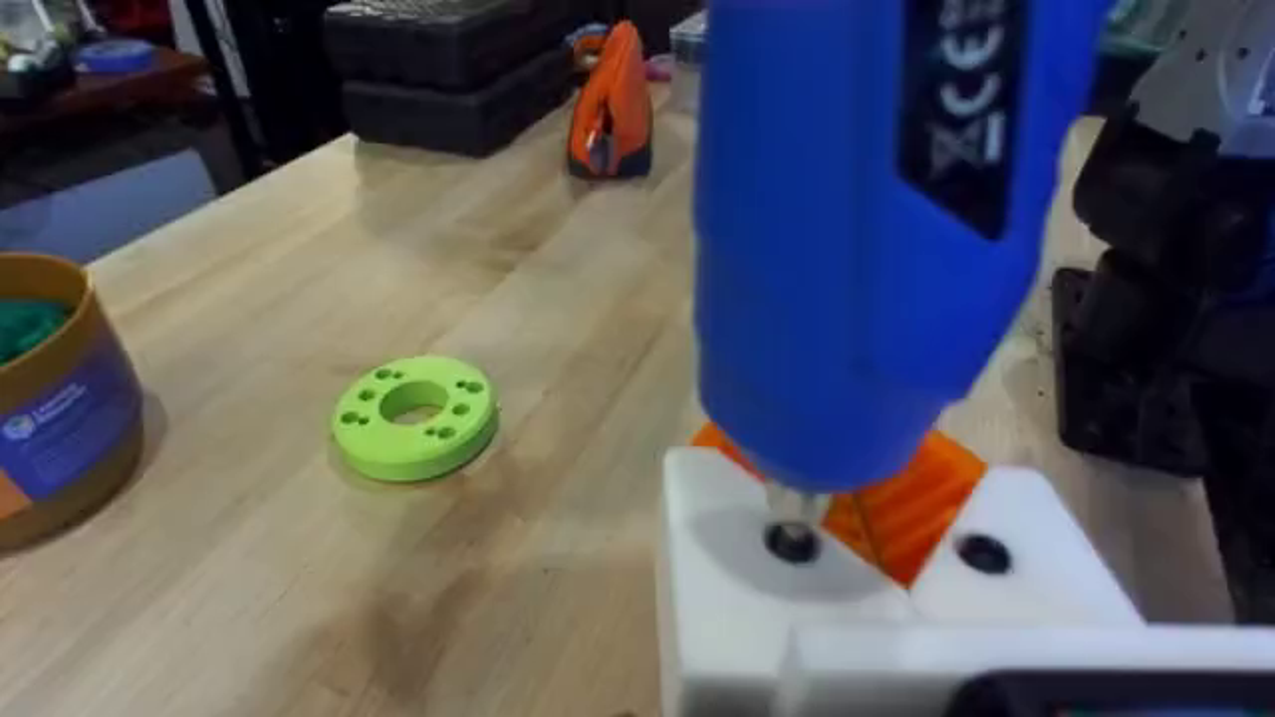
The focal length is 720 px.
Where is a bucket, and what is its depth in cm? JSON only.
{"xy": [68, 385], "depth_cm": 33.4}
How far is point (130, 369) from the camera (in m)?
0.39
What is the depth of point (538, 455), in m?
0.40
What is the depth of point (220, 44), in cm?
217.3
